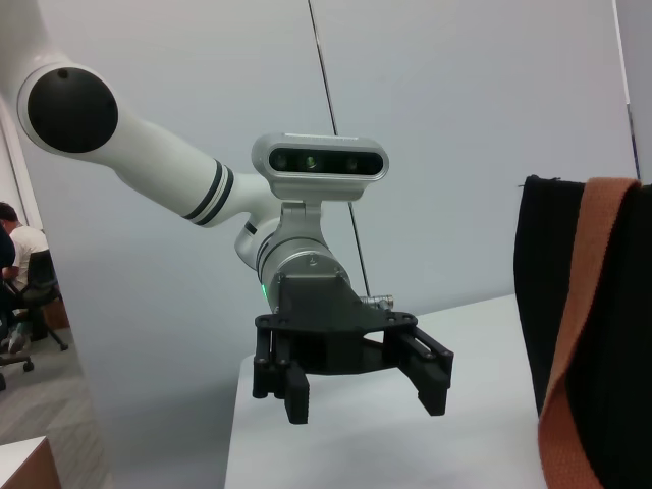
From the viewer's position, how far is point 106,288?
0.828 metres

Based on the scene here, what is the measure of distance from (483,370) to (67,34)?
0.645 m

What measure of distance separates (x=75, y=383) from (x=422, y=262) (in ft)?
9.876

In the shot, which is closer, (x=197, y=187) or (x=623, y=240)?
(x=623, y=240)

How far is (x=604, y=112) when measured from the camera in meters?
0.893

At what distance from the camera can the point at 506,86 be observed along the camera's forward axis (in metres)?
0.871

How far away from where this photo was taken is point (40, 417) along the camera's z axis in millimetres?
2931

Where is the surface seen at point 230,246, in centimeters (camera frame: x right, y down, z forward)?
(-14.0, 0.0, 84.2)

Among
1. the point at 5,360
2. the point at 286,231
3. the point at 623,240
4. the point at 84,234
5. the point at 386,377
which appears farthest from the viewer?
the point at 5,360

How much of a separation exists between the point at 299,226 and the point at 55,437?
256.1 cm

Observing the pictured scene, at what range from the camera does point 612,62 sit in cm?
88.5

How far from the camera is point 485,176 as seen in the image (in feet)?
2.897

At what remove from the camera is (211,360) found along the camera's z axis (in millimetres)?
856

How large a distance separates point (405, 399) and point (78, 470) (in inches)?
81.28

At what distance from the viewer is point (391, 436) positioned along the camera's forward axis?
0.510 meters

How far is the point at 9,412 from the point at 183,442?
269.2cm

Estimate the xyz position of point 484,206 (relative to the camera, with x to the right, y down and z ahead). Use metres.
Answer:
(0.217, -0.057, 0.888)

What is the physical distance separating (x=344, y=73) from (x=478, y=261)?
0.326 meters

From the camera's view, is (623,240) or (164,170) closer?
(623,240)

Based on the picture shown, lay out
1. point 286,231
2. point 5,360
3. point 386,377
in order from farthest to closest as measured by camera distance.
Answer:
point 5,360 → point 386,377 → point 286,231

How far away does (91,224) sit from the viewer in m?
0.815

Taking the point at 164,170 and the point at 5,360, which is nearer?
the point at 164,170

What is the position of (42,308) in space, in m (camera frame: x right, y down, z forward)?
(-2.083, 0.445, 4.461)
